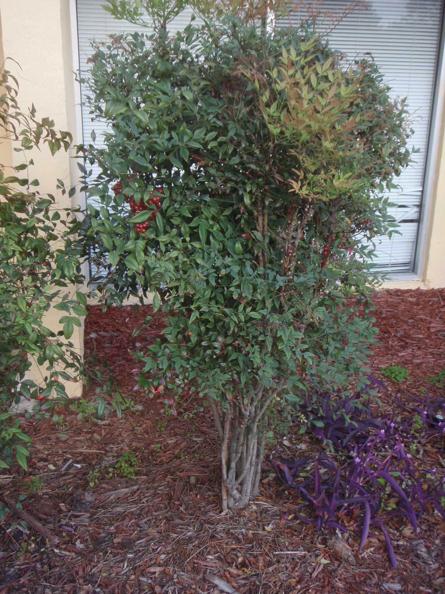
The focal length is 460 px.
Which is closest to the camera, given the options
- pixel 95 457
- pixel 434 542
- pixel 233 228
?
pixel 233 228

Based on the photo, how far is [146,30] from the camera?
422 cm

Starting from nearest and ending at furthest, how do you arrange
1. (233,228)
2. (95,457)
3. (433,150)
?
(233,228) → (95,457) → (433,150)

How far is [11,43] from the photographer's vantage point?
2996 millimetres

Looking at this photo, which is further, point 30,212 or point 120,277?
point 30,212

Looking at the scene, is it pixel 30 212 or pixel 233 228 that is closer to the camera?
pixel 233 228

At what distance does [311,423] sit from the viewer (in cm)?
295

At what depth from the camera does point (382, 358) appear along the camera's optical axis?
407cm

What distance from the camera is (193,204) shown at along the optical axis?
6.10ft

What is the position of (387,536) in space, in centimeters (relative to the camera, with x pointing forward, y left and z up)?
(221, -80, -116)

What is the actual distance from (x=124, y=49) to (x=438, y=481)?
9.17 feet

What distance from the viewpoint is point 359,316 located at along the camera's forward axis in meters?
3.02

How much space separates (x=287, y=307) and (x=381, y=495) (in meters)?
1.27

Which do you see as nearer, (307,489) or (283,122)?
(283,122)

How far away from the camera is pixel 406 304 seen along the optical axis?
491 cm

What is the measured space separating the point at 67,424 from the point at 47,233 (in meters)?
1.69

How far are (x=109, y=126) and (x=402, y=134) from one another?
10.8ft

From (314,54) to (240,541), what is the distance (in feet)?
7.17

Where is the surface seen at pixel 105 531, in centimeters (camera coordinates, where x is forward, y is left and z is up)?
(230, 59, -118)

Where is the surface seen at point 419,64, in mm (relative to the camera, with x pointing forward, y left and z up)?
(5090, -2201, 2593)

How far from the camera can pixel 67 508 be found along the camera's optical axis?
246 centimetres

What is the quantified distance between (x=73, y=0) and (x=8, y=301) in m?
3.49

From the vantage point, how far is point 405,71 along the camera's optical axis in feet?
16.6
